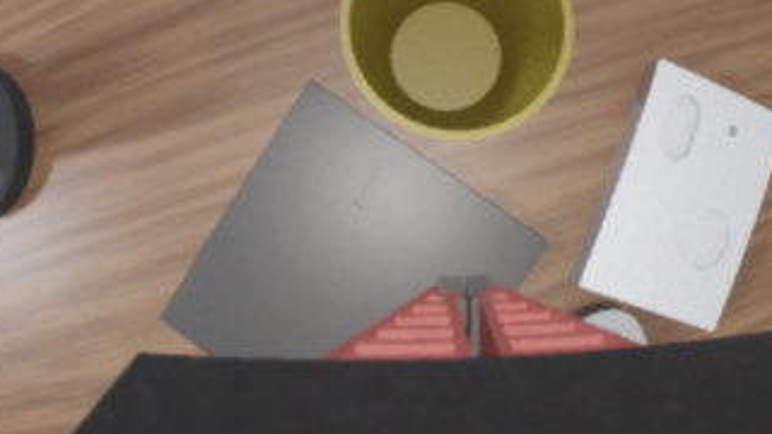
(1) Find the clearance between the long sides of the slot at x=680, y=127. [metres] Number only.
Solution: 0.018
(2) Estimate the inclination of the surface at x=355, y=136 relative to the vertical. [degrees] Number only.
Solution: 90
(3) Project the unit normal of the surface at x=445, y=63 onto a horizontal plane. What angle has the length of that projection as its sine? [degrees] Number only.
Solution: 0
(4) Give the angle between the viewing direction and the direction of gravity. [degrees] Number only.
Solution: 6
